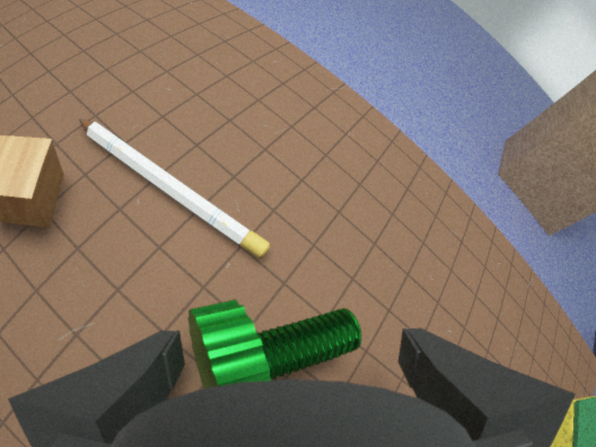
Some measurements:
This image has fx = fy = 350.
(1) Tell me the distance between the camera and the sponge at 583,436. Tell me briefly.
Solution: 16.2 centimeters or so.
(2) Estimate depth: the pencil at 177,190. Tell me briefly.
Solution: The depth is 15.8 centimeters.
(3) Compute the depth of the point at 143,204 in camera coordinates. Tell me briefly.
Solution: It's 15.7 centimeters away.
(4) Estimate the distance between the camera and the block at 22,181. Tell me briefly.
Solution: 11.0 centimeters or so.
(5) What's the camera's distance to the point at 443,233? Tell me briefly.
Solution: It's roughly 22.5 centimeters from the lens.
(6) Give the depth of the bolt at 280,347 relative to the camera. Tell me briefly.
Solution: Somewhere near 12.3 centimeters.
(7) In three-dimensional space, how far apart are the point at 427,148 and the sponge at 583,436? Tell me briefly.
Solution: Somewhere around 170.8 centimeters.
